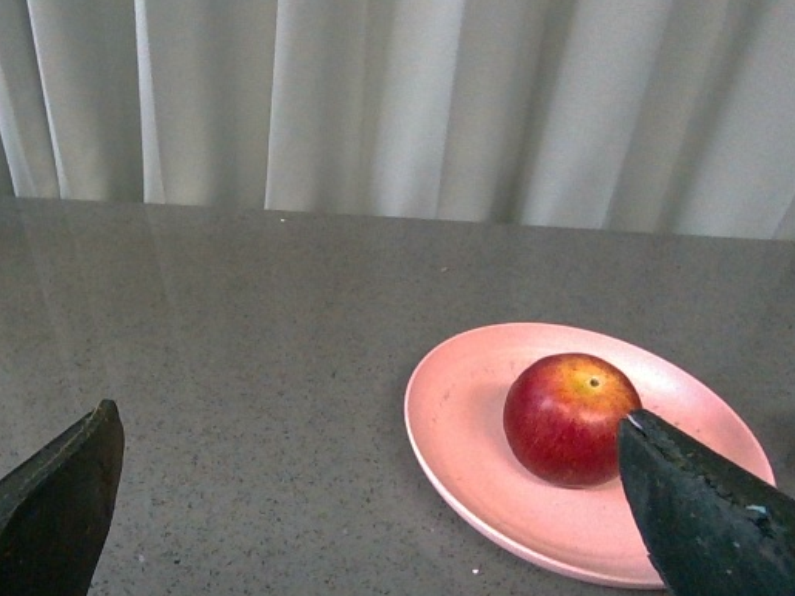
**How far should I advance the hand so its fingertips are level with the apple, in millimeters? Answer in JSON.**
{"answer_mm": 198}

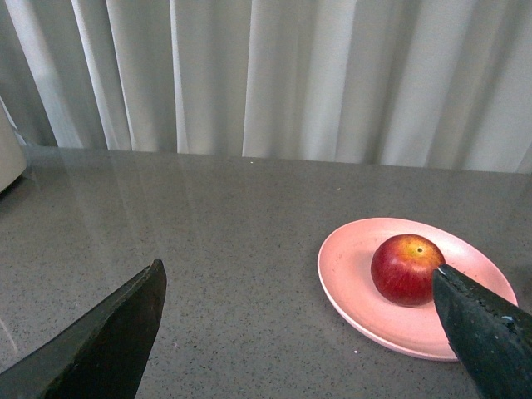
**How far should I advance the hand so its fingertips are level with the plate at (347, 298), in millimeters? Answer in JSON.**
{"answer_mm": 208}

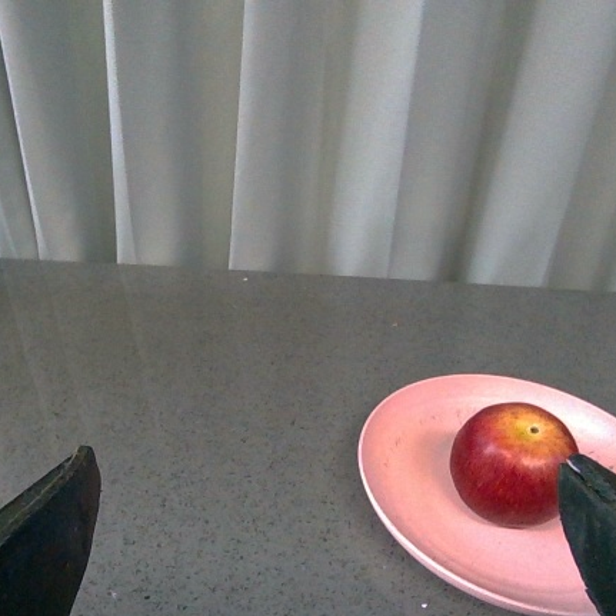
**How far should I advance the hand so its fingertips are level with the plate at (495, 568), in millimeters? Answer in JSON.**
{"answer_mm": 163}

